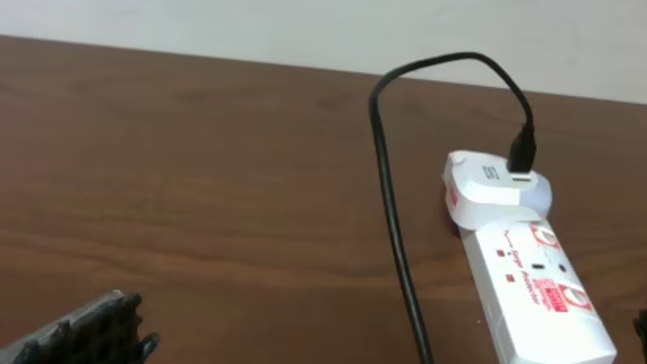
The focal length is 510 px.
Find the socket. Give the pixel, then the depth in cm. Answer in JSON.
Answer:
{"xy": [527, 290], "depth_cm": 29.4}

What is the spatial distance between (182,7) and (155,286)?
36.1 centimetres

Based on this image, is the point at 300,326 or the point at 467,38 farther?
the point at 467,38

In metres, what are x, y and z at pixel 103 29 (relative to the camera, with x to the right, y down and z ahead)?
(-0.242, -0.171, 0.588)

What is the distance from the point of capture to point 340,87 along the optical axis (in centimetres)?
56.8

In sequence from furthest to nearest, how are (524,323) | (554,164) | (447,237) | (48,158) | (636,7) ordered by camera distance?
1. (636,7)
2. (554,164)
3. (48,158)
4. (447,237)
5. (524,323)

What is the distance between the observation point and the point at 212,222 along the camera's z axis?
36.9cm

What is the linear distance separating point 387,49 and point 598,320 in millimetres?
401

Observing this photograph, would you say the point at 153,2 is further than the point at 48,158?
Yes

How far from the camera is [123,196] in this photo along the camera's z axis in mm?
388

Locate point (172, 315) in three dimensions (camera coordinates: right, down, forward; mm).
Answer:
(-83, 74, 301)

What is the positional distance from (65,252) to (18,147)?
0.145 meters

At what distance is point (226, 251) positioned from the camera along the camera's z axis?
13.61 inches

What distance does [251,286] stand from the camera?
32.2cm

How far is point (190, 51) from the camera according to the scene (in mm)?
600

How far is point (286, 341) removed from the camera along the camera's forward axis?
0.290 metres

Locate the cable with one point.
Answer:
(395, 219)

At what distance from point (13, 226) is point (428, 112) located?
36.9cm

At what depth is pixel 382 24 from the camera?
57.8 centimetres
